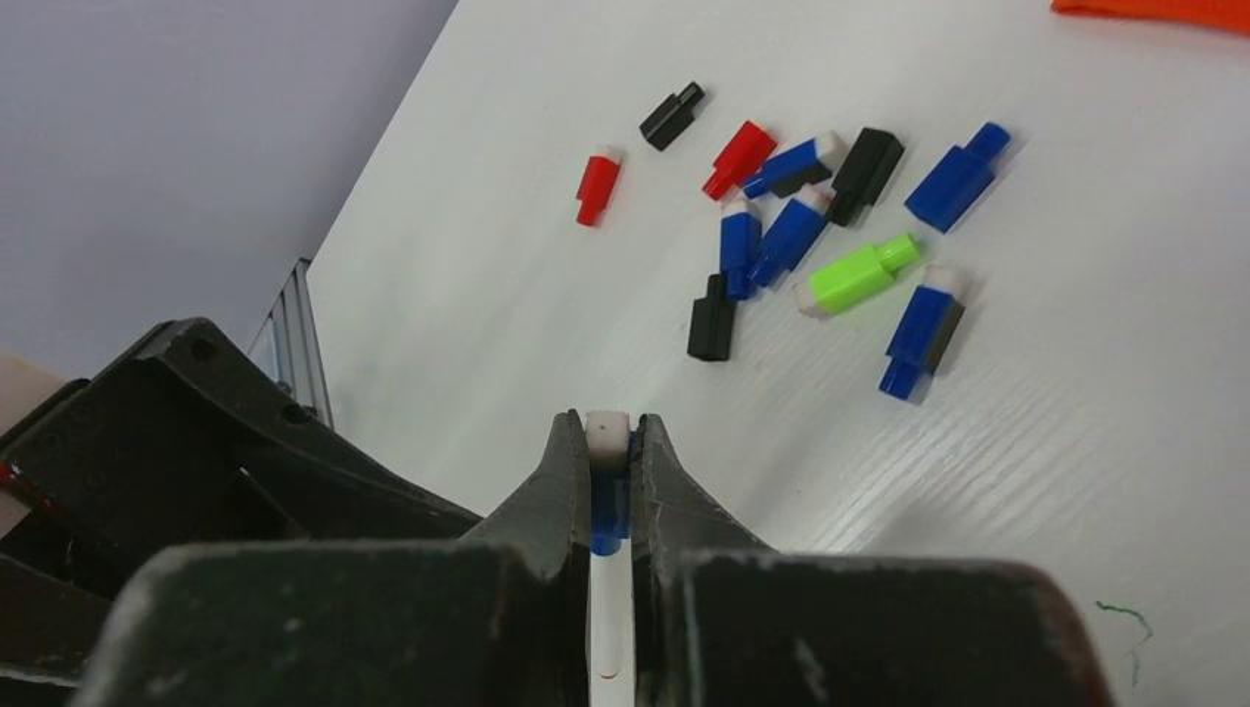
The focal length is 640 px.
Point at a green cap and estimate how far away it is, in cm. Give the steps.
Pixel: (857, 276)
Edge pixels: (799, 307), (915, 244)
Size in pixels = sqrt((915 - 799)^2 + (307 - 244)^2) = 132 px
True size ≈ 4.1 cm
Depth = focal length * true size / size in pixels = 640 * 4.1 / 132 = 19.9 cm
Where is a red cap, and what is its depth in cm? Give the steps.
Pixel: (752, 143)
Edge pixels: (710, 197), (762, 131)
Size in pixels = sqrt((762 - 710)^2 + (197 - 131)^2) = 84 px
True size ≈ 3.2 cm
Depth = focal length * true size / size in pixels = 640 * 3.2 / 84 = 24.4 cm
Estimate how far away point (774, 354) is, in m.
0.23
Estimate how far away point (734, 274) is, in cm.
24.4
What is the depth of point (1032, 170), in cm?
18.8
